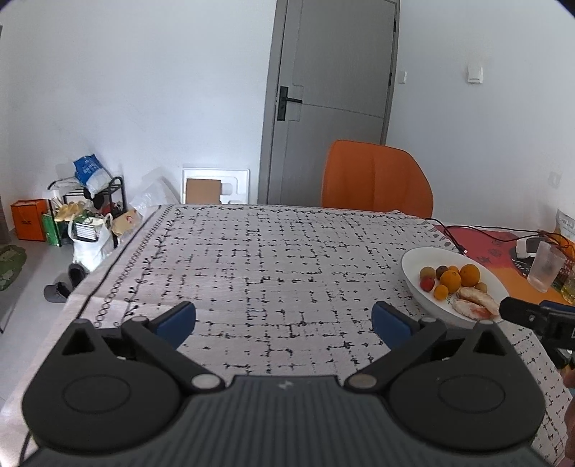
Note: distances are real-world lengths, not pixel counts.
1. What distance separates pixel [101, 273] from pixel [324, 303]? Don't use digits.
Thirty-four centimetres.
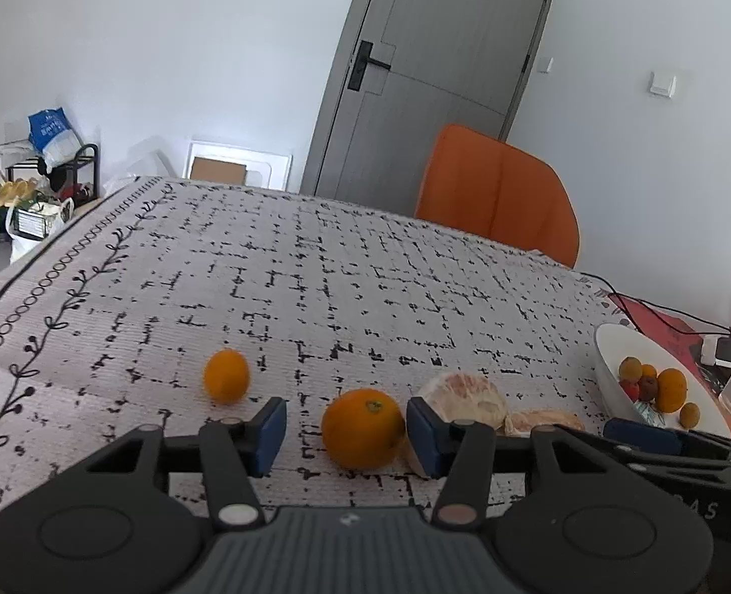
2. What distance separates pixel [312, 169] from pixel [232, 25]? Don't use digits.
Seventy-seven centimetres.
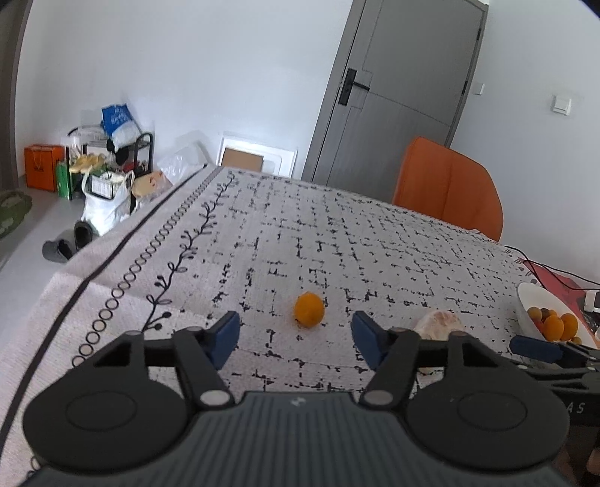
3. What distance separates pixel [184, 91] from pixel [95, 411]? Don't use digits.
One hundred eighty-two centimetres.
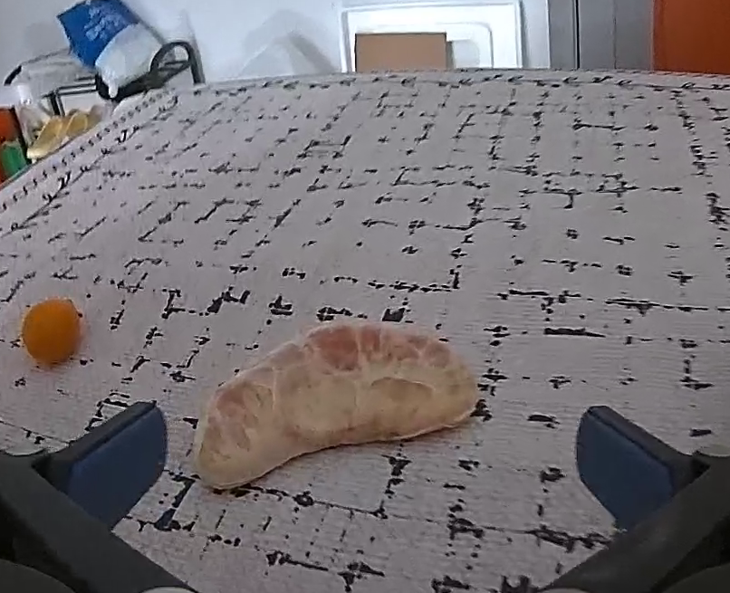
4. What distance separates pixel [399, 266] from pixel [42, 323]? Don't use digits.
Fifteen centimetres.
